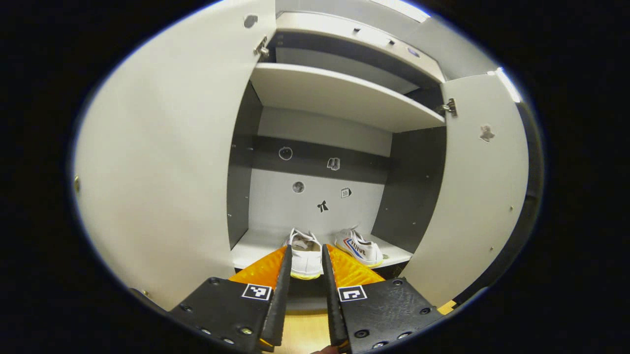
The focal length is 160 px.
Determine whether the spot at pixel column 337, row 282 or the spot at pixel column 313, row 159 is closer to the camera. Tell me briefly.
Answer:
The nearer one is the spot at pixel column 337, row 282.
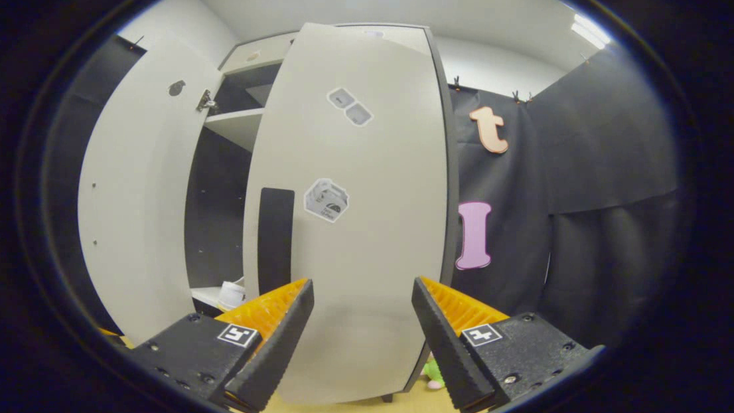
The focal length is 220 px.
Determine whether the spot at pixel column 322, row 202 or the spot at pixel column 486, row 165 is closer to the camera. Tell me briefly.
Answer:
The nearer one is the spot at pixel column 322, row 202.
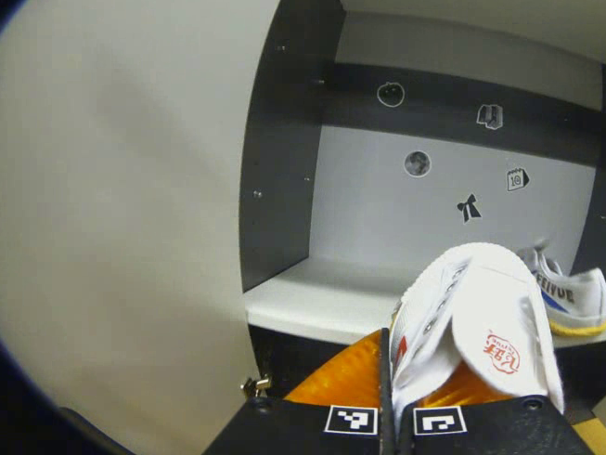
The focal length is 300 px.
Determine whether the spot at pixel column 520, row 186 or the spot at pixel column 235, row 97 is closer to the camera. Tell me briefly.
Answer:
The nearer one is the spot at pixel column 235, row 97.
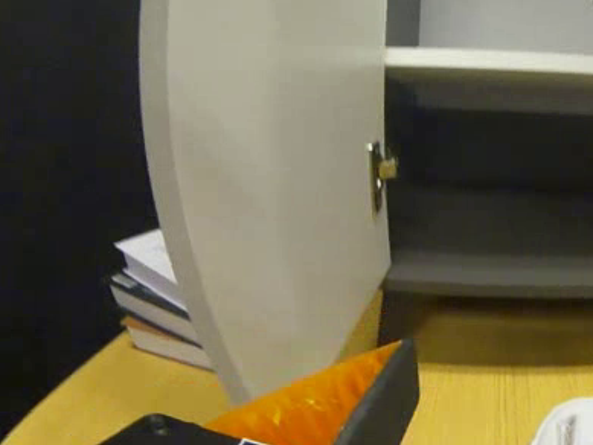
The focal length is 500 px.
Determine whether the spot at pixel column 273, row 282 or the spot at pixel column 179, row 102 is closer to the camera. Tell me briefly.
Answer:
The nearer one is the spot at pixel column 179, row 102.
